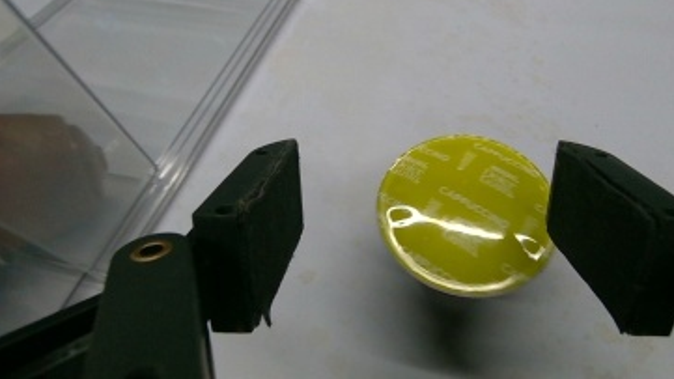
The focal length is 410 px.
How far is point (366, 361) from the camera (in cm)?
13.1
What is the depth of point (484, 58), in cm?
21.4
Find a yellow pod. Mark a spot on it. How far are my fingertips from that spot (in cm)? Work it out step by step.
Where the fingertips would meet: at (423, 178), depth ≈ 11.2 cm
Yellow pod: at (465, 213), depth ≈ 12.5 cm
Forward = object depth - fingertip depth = 12.5 - 11.2 = 1.3 cm
Right of the fingertips ≈ 1.4 cm
Down from the fingertips ≈ 1.2 cm
Distance = √(forward² + right² + down²) = √(1.3² + 1.4² + 1.2²) = 2.3 cm
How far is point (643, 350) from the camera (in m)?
0.13
